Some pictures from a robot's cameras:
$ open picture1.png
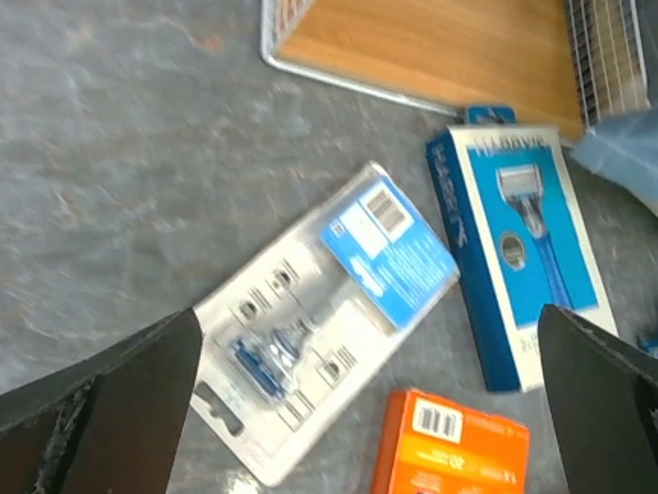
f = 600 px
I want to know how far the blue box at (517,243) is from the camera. Roughly 42.1 centimetres.
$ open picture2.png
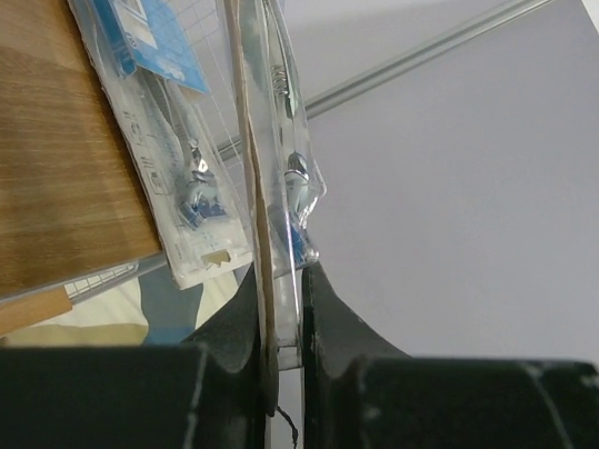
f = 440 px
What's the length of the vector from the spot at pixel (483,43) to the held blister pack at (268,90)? roughly 83.6 centimetres
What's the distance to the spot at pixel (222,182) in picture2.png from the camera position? Its depth is about 28.2 centimetres.
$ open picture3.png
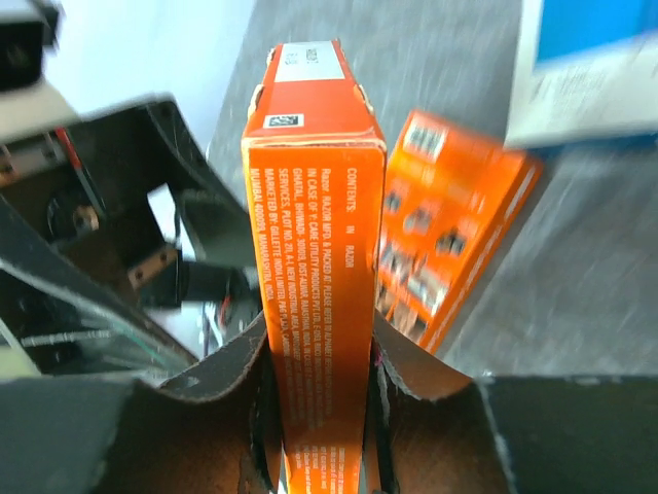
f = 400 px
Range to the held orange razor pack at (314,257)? It's about 7.6 centimetres away.
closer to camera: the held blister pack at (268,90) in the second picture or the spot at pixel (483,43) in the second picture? The held blister pack at (268,90) in the second picture.
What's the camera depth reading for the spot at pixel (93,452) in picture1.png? Estimated at 9.7 centimetres.
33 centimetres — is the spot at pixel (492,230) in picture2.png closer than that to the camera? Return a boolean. False
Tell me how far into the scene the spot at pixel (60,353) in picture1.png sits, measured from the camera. Its depth is about 30.6 centimetres.
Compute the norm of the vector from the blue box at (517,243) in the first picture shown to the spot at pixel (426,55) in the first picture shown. 16.1 centimetres
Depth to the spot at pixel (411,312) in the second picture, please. 83.3 centimetres, roughly.
